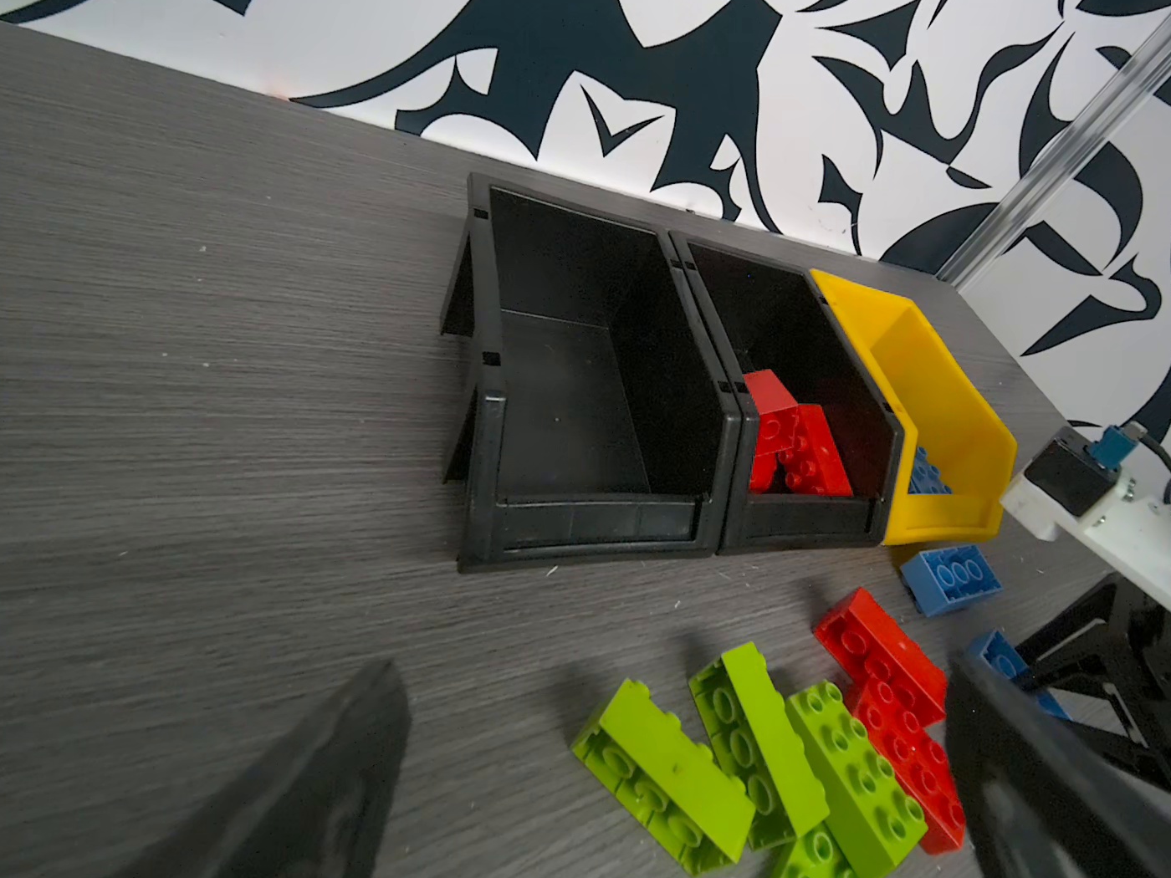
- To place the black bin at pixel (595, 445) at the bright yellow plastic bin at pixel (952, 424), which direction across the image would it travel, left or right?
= right
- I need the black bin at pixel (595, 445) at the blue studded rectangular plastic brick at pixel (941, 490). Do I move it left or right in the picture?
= right
